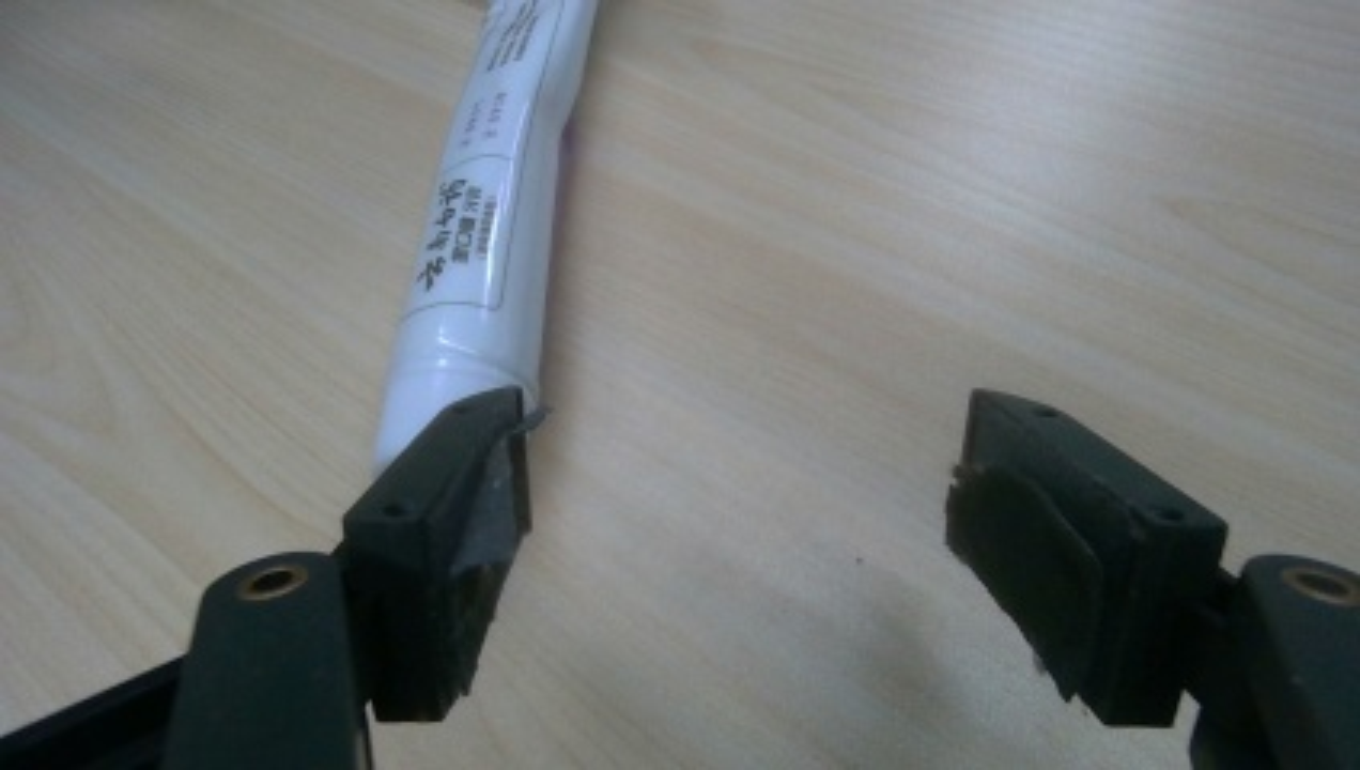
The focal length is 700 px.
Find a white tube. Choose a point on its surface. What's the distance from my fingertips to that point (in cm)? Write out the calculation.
Where the fingertips would meet: at (733, 425), depth ~ 11.2 cm
White tube: at (469, 335), depth ~ 13.7 cm
Ahead = object depth - fingertip depth = 13.7 - 11.2 = 2.5 cm
Right of the fingertips ~ -5.0 cm
Down from the fingertips ~ -1.6 cm
Distance = sqrt(ahead**2 + right**2 + down**2) = sqrt(2.5**2 + (-5.0)**2 + (-1.6)**2) = 5.8 cm
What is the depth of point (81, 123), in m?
0.234
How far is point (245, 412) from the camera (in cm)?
16.5
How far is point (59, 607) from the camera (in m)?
0.142
